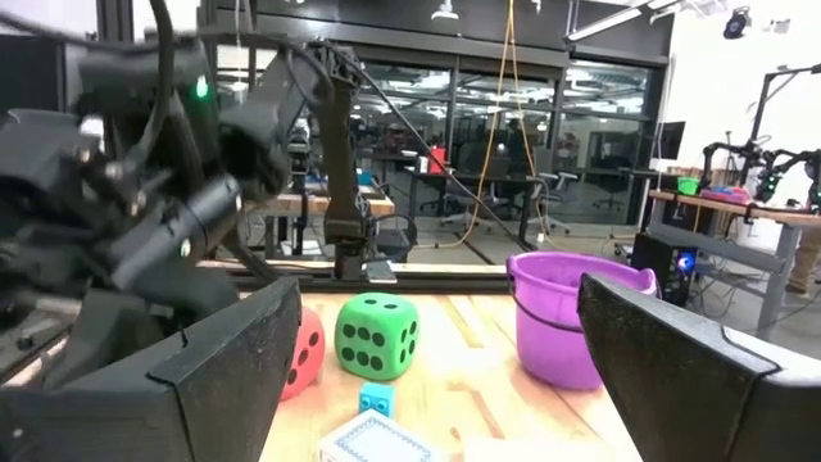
**Question:** If the green die at pixel x=377, y=320 were reflected across the gripper in the camera view, which side of the gripper would it end up on, left or right? Return JSON.
**Answer:** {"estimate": "right"}

**Question:** Gripper's trailing side when heading for the red die at pixel x=309, y=350, camera view: right or left? Return JSON.
**Answer:** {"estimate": "right"}

